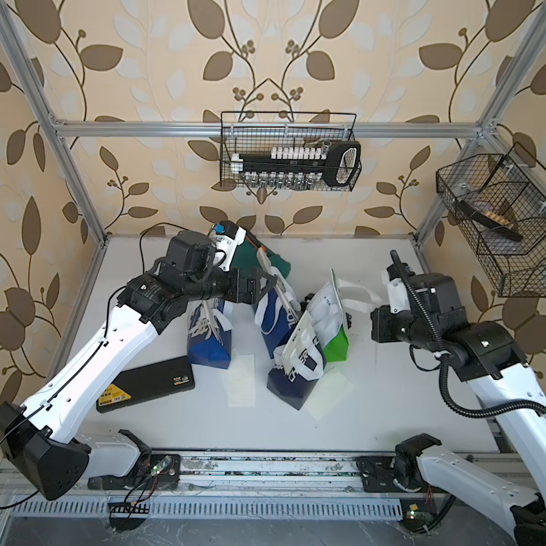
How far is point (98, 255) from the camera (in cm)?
124.1
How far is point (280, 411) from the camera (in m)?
0.847
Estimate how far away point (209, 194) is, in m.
1.118
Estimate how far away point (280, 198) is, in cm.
114.0
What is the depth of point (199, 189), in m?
1.111
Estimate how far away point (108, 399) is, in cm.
84.2
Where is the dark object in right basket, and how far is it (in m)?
(488, 222), 0.756 m
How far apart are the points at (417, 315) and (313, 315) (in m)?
0.357
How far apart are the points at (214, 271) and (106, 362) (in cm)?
24.0
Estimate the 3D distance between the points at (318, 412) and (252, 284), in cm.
45.7
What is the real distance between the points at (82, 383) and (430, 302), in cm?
50.8
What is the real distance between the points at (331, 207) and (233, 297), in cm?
69.9
